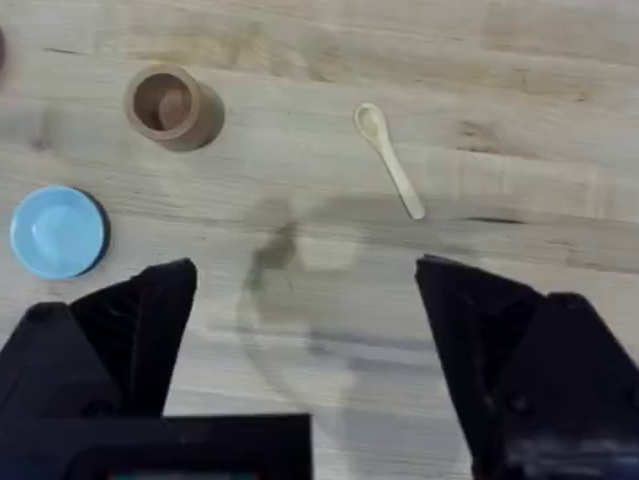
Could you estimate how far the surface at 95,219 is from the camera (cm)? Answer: 40.8 cm
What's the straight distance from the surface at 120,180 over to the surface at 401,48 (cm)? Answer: 27.2 cm
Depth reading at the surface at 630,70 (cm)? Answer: 44.2 cm
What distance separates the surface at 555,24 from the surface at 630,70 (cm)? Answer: 7.9 cm
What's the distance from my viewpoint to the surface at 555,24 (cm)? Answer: 43.7 cm
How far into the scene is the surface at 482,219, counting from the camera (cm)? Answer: 43.6 cm
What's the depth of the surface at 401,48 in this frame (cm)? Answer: 42.9 cm
